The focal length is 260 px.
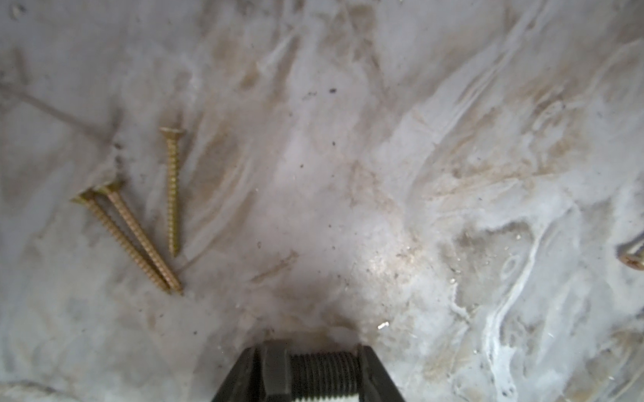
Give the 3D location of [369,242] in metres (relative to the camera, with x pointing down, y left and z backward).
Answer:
(0.014, -0.016, -0.090)

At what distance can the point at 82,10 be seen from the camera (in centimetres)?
6.9

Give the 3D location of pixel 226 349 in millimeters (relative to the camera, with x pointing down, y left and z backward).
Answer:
(51, 35, -92)

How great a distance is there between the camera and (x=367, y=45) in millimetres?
78

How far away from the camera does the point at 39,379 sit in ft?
0.285

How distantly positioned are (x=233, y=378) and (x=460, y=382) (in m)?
0.091

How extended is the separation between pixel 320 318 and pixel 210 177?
6.0cm

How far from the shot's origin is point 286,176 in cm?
8.3

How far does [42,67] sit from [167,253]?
59mm

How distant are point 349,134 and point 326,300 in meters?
0.054

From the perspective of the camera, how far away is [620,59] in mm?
87

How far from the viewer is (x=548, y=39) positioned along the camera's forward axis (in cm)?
8.4

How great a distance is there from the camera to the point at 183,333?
8.9cm

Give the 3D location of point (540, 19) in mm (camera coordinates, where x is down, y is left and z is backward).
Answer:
(-50, -64, -82)

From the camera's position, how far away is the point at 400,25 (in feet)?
0.258

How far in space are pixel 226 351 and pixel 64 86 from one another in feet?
0.303

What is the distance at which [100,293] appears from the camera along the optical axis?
0.273ft

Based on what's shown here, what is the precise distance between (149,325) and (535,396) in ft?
0.519
